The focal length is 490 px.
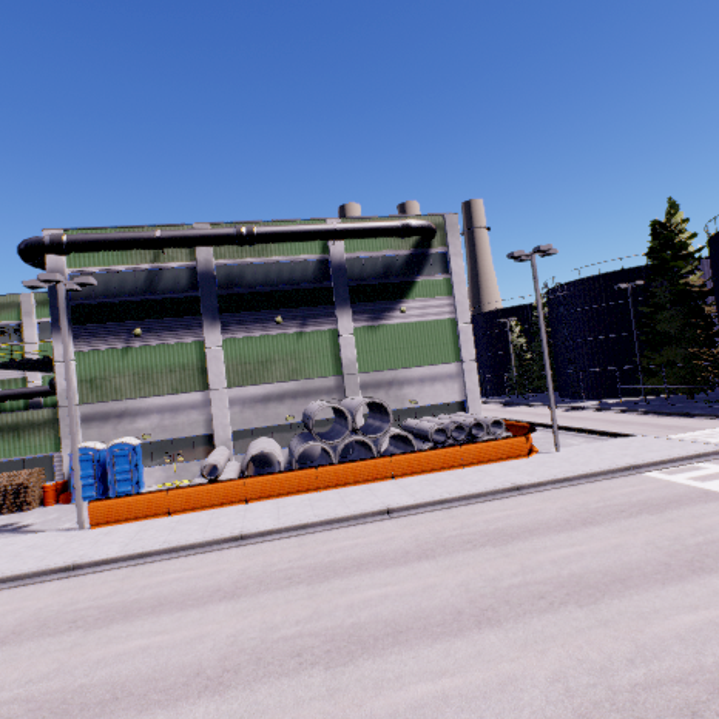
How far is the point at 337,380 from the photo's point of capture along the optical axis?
3107cm

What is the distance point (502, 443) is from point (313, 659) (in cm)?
1590

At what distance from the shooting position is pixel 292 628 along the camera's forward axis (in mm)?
10221

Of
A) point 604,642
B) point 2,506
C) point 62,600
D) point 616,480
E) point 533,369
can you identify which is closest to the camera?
point 604,642

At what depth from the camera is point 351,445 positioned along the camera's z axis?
30.8 metres

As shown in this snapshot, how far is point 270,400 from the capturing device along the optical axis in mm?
30259

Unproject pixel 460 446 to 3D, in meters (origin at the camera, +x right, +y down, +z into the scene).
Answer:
(4.66, 3.99, 22.57)

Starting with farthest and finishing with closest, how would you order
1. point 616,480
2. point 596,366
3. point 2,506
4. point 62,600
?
1. point 596,366
2. point 2,506
3. point 616,480
4. point 62,600

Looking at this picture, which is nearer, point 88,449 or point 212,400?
point 88,449

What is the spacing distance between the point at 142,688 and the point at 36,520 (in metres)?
18.3

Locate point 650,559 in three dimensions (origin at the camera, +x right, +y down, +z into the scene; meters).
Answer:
(6.74, 4.62, 11.26)

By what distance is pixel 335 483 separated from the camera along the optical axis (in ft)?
70.4

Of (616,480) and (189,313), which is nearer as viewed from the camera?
(616,480)

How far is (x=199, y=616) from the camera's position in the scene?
447 inches

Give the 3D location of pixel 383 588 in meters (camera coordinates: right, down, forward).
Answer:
(0.57, 5.33, 11.55)

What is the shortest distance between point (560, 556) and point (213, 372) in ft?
73.8

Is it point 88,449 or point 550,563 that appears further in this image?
point 88,449

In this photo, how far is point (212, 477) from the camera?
78.8 feet

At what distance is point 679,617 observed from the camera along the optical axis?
873 cm

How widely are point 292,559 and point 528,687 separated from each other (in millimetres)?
8197

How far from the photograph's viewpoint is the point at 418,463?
22.2 metres

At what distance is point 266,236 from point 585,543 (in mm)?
23288

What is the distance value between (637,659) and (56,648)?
1126 centimetres
